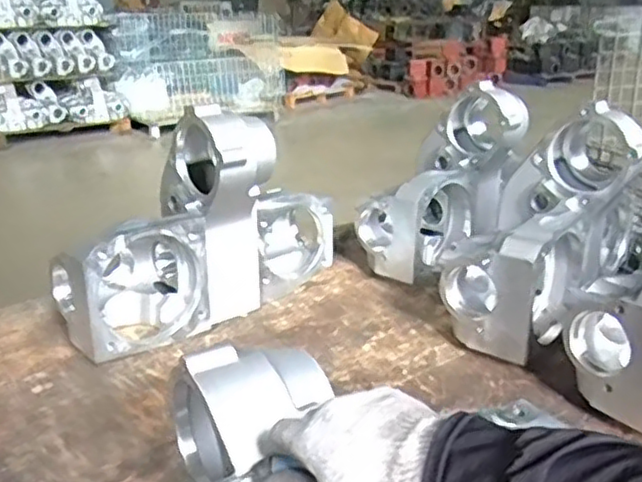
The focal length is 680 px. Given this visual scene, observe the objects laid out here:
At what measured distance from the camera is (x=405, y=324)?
103.2cm

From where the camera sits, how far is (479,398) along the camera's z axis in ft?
2.78

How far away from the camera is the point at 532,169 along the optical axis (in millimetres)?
1012

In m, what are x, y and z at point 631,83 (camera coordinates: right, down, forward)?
(0.978, -0.496, 2.128)

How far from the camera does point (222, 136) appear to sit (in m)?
0.92

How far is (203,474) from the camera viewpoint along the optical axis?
58.5 centimetres

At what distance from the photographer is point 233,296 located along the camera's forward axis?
41.69 inches

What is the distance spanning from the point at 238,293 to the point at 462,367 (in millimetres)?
367

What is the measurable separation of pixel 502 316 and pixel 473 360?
7.9 cm

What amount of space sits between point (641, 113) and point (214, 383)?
2.10 meters

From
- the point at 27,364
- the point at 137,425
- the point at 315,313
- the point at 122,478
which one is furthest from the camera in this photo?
the point at 315,313

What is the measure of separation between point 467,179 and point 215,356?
2.482 feet

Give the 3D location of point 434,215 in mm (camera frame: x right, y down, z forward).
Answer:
(223, -50, 1329)

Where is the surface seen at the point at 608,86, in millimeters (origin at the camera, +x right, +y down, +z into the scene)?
(892, -479, 2095)

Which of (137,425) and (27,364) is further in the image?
(27,364)

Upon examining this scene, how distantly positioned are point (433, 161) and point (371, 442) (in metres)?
0.92

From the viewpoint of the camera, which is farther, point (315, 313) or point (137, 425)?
point (315, 313)

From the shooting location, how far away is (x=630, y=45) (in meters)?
2.10

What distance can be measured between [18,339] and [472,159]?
81.4 centimetres

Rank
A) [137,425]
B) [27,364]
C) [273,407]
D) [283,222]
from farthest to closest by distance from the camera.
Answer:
[283,222] > [27,364] > [137,425] > [273,407]

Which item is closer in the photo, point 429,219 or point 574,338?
point 574,338

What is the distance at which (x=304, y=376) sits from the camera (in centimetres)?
56.6

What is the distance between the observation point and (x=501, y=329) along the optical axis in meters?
0.90
